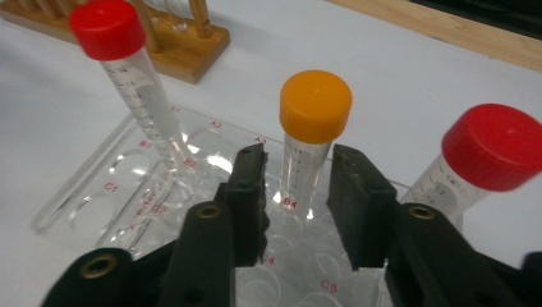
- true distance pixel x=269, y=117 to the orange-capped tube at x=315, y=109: 6.2 inches
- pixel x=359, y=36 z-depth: 11.5 inches
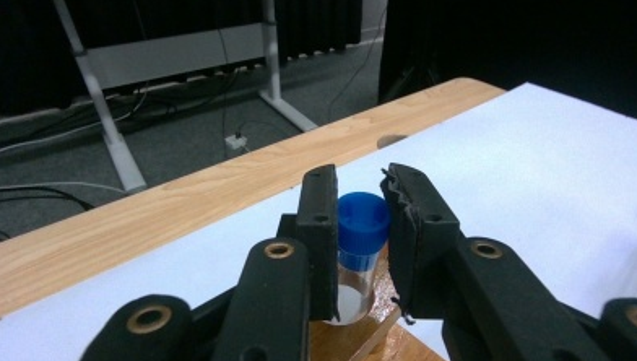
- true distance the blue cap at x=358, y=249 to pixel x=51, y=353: 7.7 inches
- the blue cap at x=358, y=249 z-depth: 3.5 inches
